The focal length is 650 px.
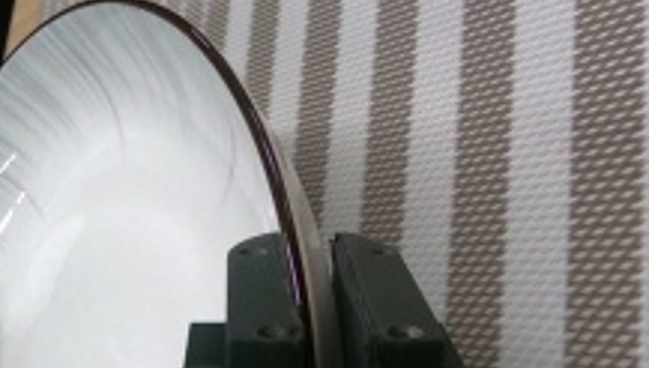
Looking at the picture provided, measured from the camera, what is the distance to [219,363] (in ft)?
0.269

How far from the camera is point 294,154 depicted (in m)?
0.165

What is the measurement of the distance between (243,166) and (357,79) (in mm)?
43

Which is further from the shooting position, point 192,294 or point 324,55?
point 324,55

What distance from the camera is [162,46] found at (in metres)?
0.133

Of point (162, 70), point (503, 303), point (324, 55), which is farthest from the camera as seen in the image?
point (324, 55)

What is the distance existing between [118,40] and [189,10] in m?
0.080

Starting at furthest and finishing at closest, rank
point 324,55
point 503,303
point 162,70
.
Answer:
point 324,55 → point 162,70 → point 503,303

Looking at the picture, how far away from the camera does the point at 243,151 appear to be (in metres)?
0.127

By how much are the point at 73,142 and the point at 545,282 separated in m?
0.124

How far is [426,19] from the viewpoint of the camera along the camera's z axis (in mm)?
148

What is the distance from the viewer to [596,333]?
0.352 feet

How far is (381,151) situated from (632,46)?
0.168 ft

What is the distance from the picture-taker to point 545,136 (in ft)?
0.402

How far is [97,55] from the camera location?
0.497ft

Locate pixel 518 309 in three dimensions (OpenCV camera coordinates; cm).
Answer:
(3.4, 2.2, 11.6)

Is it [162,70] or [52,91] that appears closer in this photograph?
[162,70]

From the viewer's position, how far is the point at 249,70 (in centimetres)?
18.6

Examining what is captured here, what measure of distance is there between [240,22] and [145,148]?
5.5 cm

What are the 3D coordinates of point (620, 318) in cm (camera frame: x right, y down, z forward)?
(4.6, 2.1, 10.6)

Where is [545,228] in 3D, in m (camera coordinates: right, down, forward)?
(0.038, 0.008, 0.117)

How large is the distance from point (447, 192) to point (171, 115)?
6.4 centimetres

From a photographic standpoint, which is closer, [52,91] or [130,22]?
[130,22]
